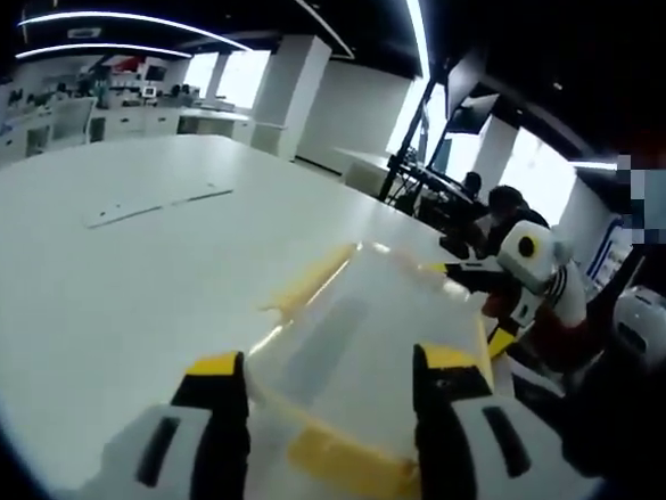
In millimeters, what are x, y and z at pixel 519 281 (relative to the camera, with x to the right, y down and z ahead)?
(224, 40, 222)

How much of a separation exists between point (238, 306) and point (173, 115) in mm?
2446

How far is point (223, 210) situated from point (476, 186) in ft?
7.979

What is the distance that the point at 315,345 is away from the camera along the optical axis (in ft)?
0.671

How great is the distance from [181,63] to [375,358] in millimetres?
8049

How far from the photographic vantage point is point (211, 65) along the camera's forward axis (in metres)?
4.349

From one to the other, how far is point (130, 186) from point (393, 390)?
1.649ft

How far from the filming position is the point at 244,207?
0.392 m

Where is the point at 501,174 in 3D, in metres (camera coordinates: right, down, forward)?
(3.383, -1.460, 3.755)

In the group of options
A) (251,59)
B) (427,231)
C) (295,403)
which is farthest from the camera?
(251,59)

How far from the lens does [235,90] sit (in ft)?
14.350

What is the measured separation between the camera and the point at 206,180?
1.456 ft

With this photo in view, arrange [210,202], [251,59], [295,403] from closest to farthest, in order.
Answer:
1. [295,403]
2. [210,202]
3. [251,59]

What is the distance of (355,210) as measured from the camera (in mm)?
595

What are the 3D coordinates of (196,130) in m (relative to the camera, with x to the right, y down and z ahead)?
(-1.826, -1.589, 2.540)

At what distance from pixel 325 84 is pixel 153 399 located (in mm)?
5632

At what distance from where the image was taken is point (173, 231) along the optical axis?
0.263m

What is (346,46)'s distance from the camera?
3.329 meters

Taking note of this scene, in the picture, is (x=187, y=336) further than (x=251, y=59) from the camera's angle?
No

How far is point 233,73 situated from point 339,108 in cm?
284.8

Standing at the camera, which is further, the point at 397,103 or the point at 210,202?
the point at 397,103

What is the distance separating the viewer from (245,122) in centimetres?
254.9

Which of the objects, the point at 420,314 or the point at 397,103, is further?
the point at 397,103
